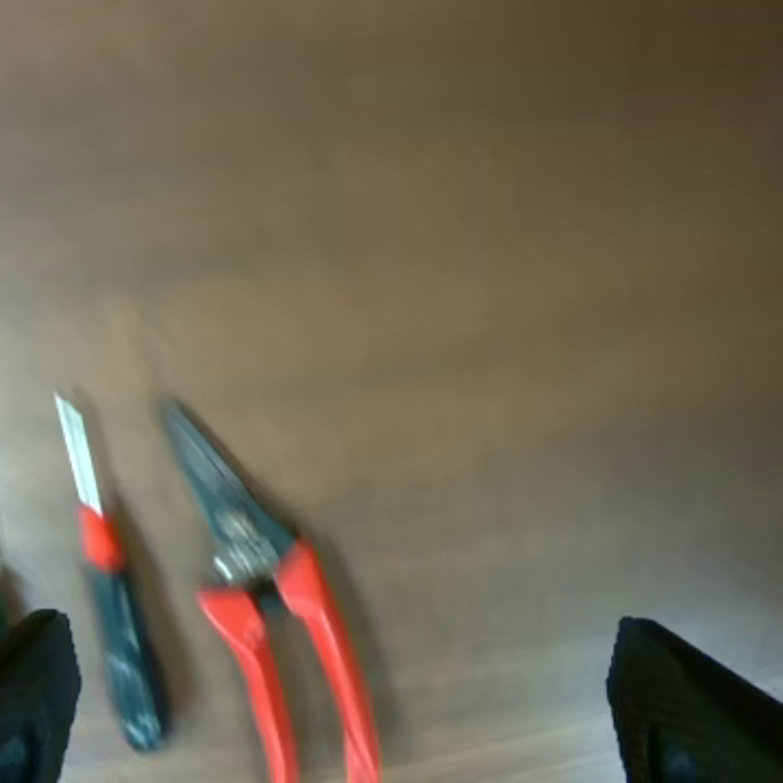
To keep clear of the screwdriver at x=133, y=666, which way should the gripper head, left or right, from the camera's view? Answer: right
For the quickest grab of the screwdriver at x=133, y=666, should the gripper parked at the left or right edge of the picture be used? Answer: left
